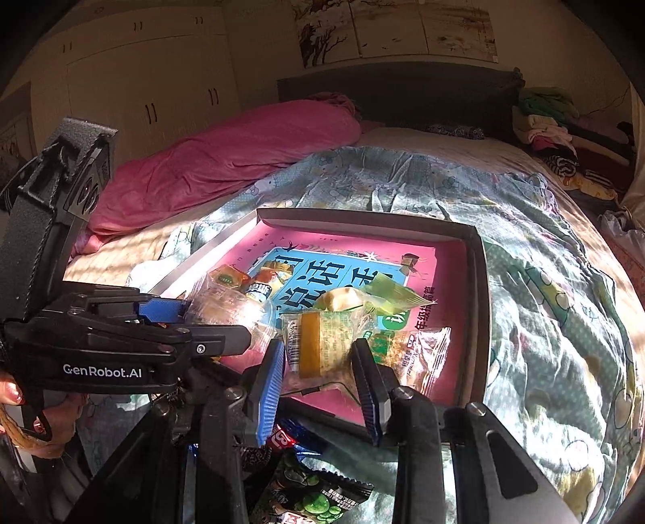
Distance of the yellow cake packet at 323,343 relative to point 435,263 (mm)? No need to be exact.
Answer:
171 mm
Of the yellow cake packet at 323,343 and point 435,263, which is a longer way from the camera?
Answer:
point 435,263
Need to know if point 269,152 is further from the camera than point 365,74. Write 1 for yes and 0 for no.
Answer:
0
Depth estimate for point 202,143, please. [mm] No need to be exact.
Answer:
609 mm
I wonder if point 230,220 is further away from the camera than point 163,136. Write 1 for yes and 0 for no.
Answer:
0
